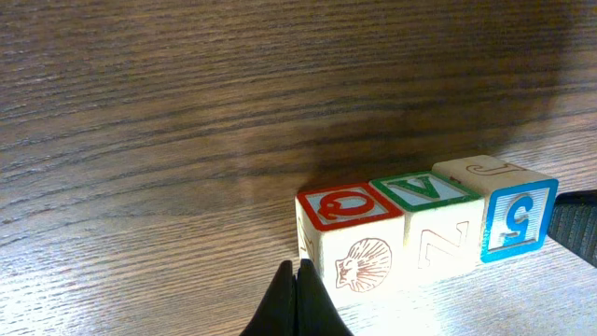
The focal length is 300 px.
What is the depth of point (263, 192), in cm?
11.4
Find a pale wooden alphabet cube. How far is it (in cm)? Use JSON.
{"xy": [517, 189], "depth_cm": 10.5}
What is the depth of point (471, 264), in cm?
10.9
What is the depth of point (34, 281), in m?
0.10
